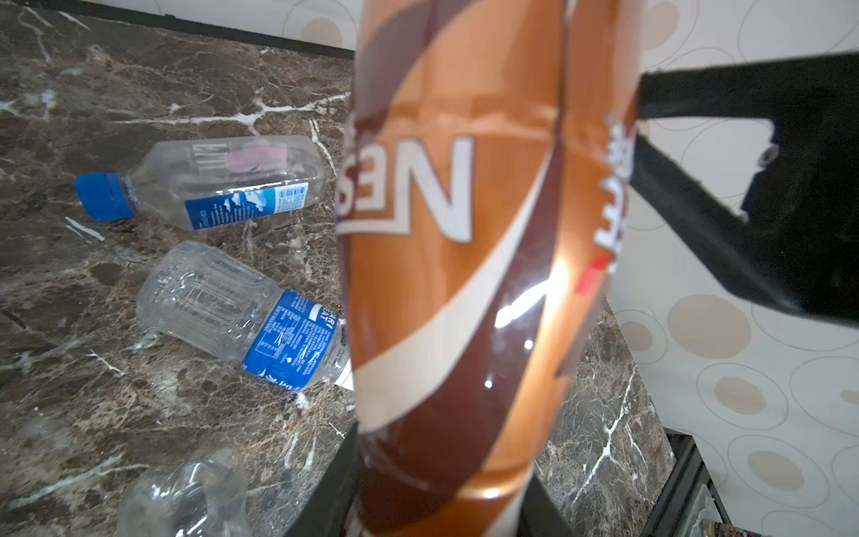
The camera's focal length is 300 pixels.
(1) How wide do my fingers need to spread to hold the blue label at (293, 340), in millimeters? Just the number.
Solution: 44
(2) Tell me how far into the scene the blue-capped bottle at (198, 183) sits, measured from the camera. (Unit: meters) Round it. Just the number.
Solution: 0.22
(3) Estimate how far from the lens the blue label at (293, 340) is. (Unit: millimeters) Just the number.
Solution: 213
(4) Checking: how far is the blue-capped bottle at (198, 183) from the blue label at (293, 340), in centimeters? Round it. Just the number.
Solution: 13
